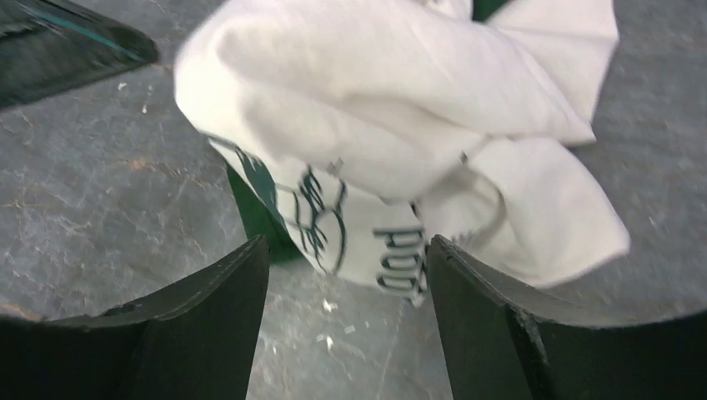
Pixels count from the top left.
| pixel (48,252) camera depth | 34.2 centimeters |
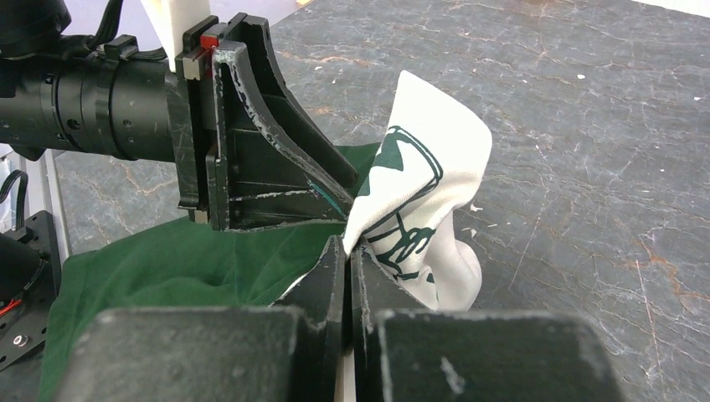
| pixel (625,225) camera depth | 28.1 centimeters |
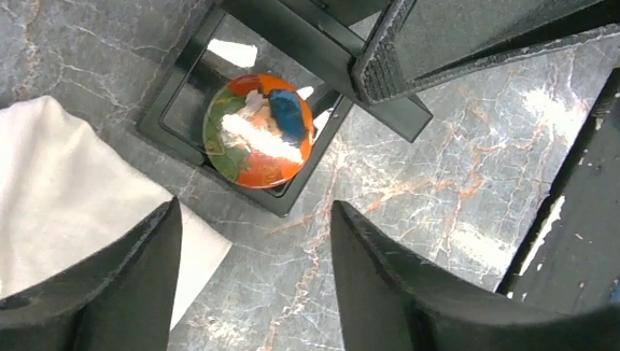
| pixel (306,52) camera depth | 12.2 centimeters |
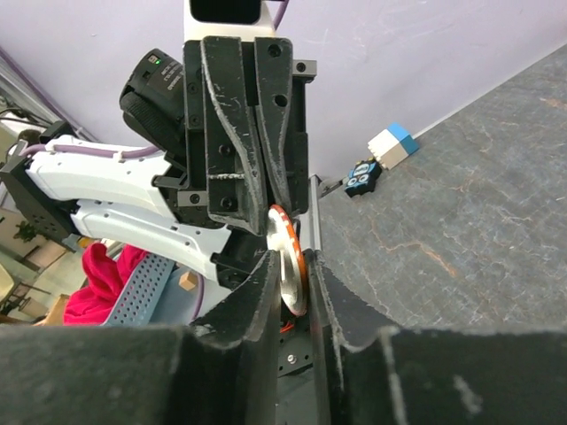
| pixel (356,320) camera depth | 7.9 centimeters |
